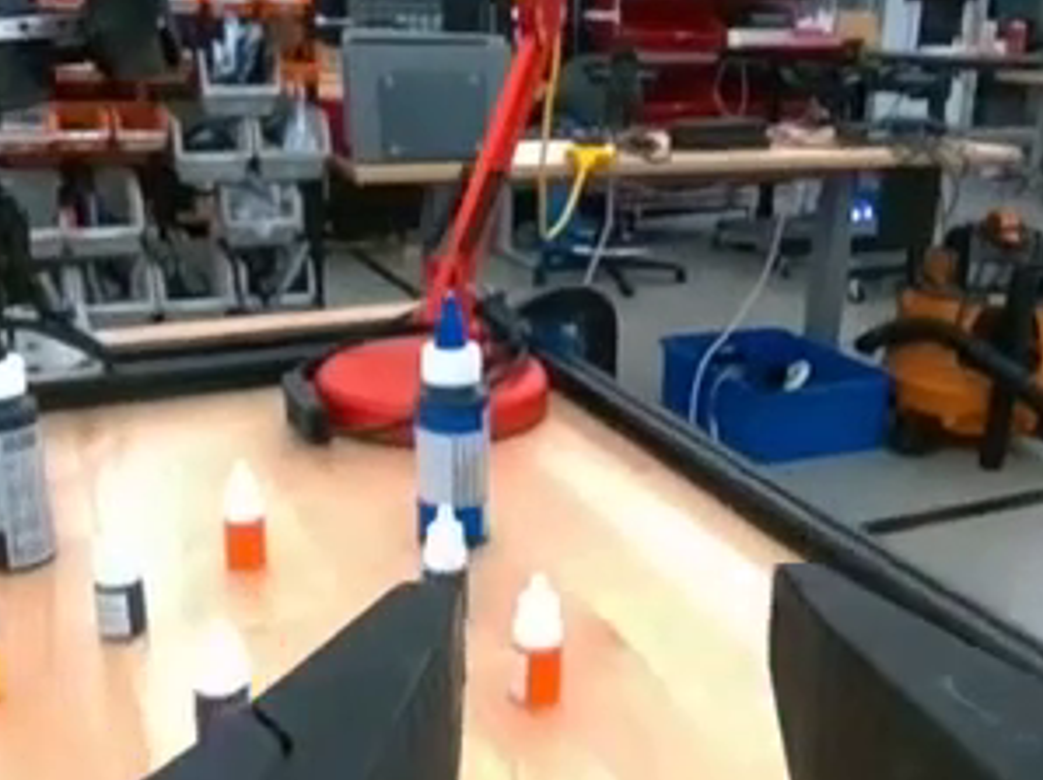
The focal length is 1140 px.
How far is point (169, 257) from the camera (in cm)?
238.4
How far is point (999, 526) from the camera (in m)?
2.636
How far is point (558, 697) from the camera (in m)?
0.421
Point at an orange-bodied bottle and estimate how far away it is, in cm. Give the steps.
Pixel: (540, 617)
Edge pixels: (537, 575), (537, 708)
Size in pixels = 708 - 575 = 133 px
Physical size ≈ 4.9 cm
Depth = focal length × physical size / size in pixels = 1140 × 4.9 / 133 = 42.0 cm
